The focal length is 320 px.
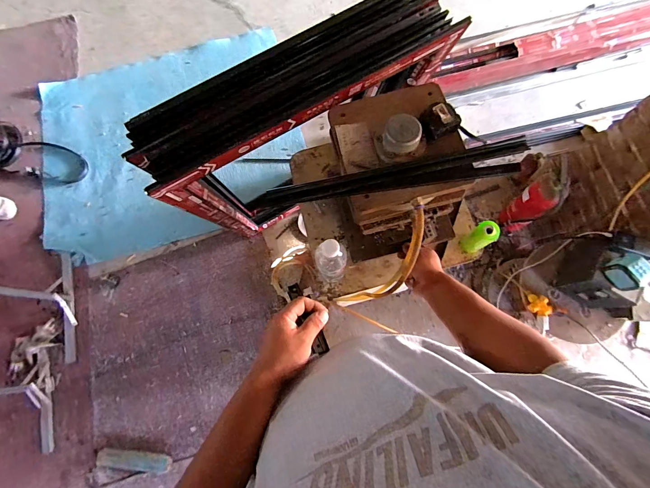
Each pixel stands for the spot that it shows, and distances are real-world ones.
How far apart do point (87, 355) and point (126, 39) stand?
194.1 cm

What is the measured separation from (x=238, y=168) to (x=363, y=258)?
1278 millimetres

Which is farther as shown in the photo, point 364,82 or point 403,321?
point 403,321

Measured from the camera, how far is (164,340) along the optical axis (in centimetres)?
162.7

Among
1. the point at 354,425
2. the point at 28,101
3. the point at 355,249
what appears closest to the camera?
the point at 354,425

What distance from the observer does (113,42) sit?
2062mm

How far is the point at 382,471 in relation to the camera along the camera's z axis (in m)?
0.272

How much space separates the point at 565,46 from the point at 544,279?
145.8cm

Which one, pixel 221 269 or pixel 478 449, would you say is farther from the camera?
pixel 221 269

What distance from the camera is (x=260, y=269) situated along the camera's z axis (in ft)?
5.401

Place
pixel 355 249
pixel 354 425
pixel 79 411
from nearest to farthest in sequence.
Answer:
pixel 354 425 → pixel 355 249 → pixel 79 411

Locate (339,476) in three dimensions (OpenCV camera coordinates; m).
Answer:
(0.012, 0.203, 0.280)

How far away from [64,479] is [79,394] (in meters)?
0.383

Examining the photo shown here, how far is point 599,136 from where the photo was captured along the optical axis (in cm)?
125.2

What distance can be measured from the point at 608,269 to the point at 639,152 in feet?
1.544

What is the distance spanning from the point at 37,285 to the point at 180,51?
159.7 cm

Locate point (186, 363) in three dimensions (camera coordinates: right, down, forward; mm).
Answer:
(-685, 593, 1594)

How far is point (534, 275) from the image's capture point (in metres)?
1.275

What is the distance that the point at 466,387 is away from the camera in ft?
1.086

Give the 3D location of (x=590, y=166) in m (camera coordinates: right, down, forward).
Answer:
(1.087, -0.316, 1.320)

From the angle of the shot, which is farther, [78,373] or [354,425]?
[78,373]

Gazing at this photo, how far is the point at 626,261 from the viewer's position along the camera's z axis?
97.4 centimetres

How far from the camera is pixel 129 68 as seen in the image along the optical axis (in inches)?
81.51
